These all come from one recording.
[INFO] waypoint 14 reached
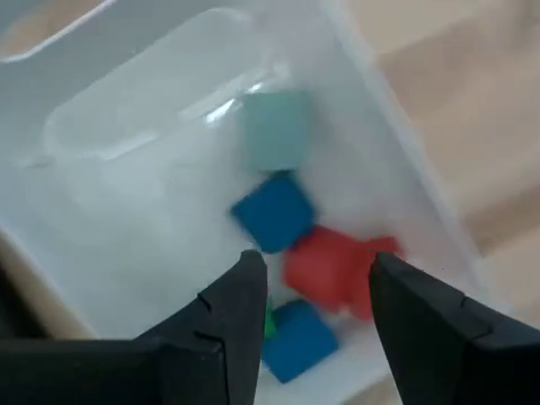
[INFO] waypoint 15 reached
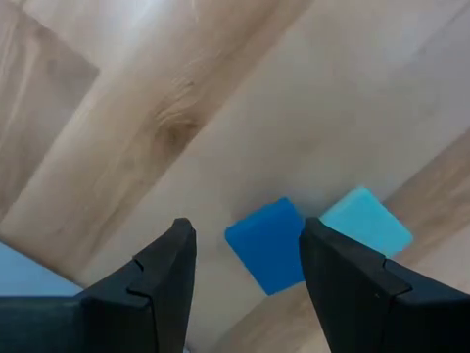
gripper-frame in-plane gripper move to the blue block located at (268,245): 1.2 cm to the right; 1.7 cm down
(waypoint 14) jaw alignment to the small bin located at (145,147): 8.0 cm to the left; 2.0 cm up
